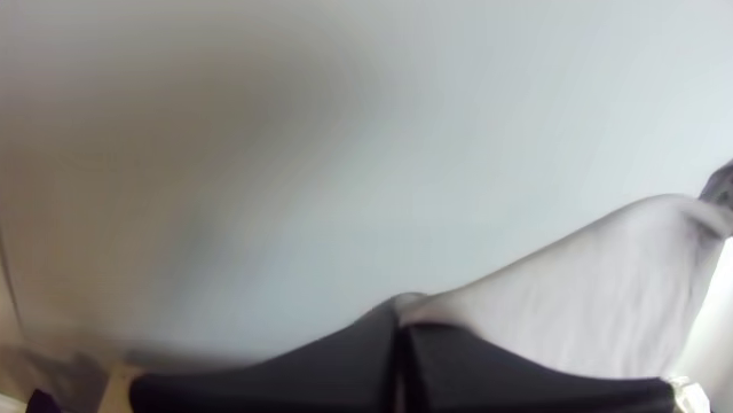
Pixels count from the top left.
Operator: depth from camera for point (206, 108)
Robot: 0.542 m.
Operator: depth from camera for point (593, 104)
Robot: 0.609 m.
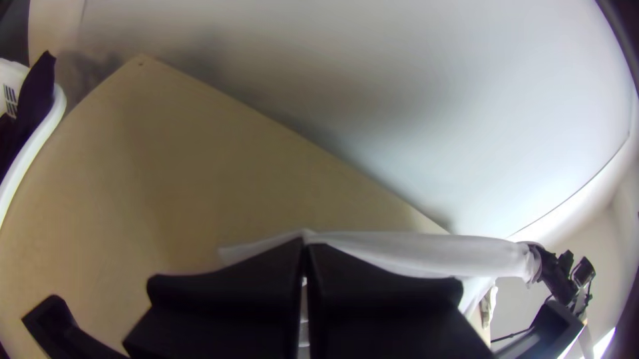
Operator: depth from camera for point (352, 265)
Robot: 0.062 m.
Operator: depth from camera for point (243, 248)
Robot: 0.213 m.
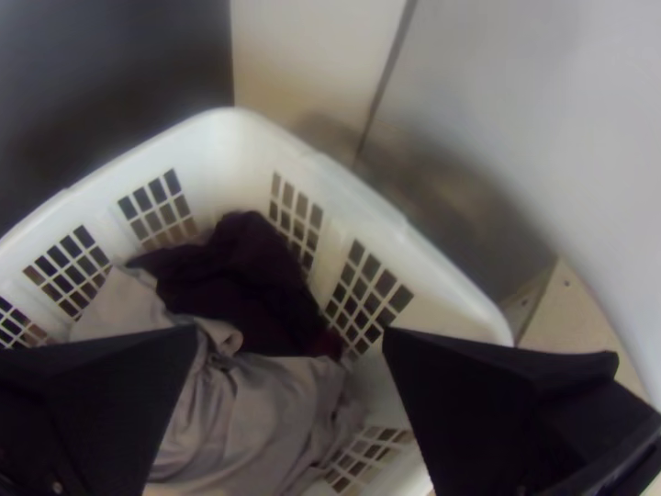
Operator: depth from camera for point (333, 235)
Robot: 0.324 m.
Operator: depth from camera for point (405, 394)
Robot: 0.092 m.
